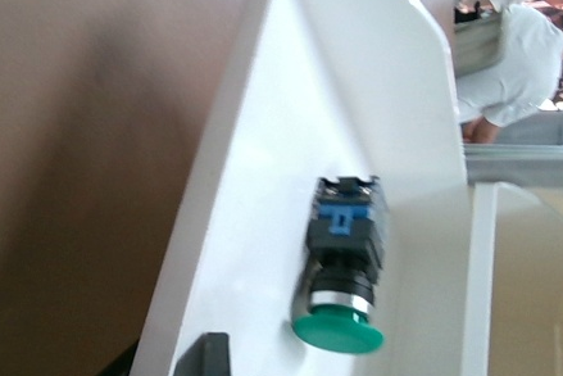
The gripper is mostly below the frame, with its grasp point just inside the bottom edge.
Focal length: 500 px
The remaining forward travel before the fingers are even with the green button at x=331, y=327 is 2 inches.
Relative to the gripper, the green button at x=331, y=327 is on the right.
